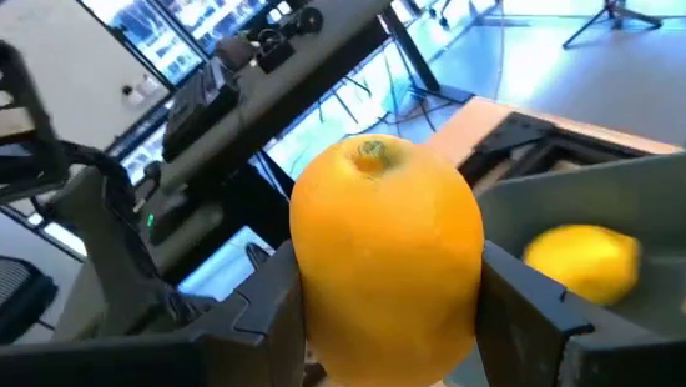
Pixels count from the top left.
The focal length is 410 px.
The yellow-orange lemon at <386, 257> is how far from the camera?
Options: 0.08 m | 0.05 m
0.08 m

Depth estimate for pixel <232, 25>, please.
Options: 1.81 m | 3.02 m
3.02 m

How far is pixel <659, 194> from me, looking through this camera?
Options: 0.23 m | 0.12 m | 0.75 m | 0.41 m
0.23 m

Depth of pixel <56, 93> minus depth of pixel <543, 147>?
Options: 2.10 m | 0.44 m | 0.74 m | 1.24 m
2.10 m

